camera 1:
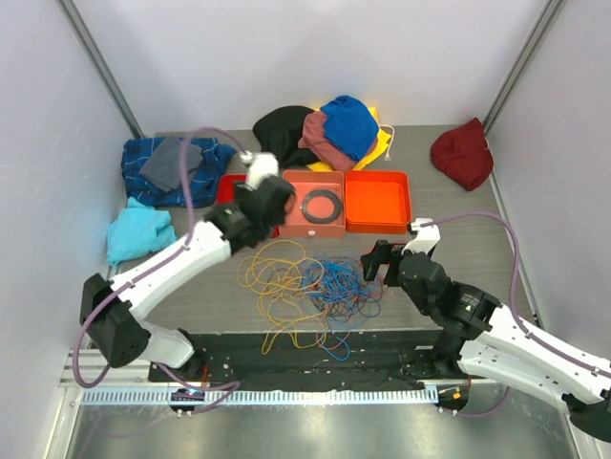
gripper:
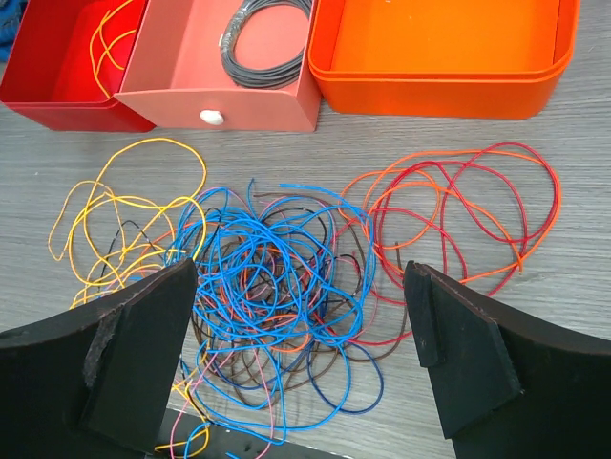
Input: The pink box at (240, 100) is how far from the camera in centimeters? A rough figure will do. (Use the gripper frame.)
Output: 31
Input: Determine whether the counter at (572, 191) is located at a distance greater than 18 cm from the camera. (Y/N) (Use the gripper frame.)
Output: Y
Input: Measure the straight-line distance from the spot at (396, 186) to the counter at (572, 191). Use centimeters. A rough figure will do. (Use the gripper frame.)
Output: 13
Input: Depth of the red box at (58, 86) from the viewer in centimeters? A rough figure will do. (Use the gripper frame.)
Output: 47
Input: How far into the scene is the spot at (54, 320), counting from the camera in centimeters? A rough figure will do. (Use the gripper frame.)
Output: 9
